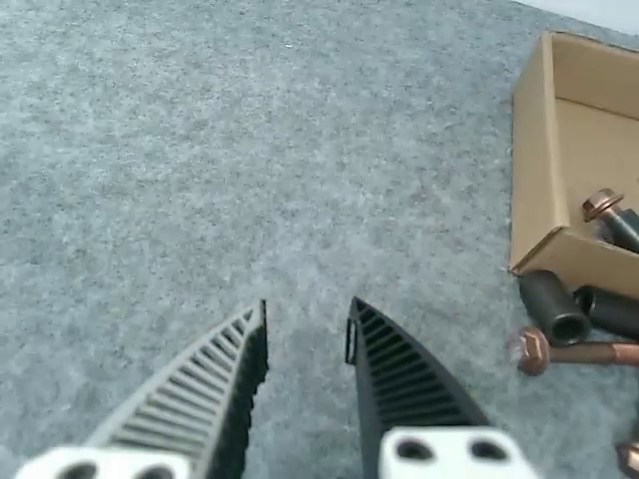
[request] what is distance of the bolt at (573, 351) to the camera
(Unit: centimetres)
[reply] That's 19.3 cm.
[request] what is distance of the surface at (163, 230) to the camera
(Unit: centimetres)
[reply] That's 20.7 cm.
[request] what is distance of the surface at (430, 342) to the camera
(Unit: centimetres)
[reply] That's 19.2 cm.
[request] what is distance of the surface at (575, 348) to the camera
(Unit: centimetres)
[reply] That's 19.4 cm.
